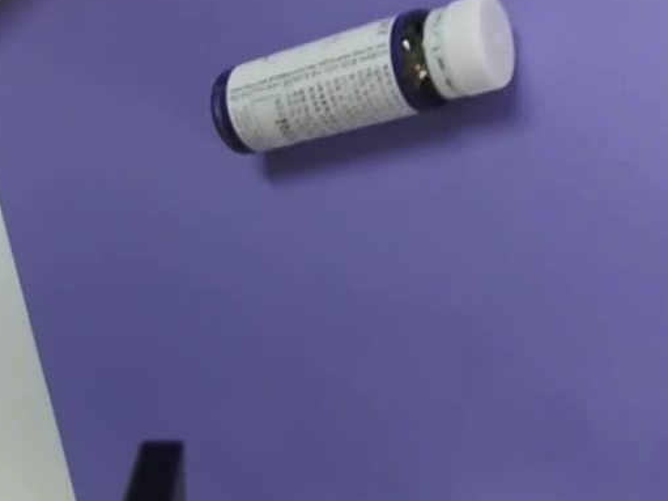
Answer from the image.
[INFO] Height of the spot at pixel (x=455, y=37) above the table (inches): 0.8
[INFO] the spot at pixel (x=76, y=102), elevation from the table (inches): 0.0
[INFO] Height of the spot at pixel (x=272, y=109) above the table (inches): 0.8
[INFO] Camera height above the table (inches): 9.0
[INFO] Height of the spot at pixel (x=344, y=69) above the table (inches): 0.9
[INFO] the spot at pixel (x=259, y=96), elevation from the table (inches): 0.9
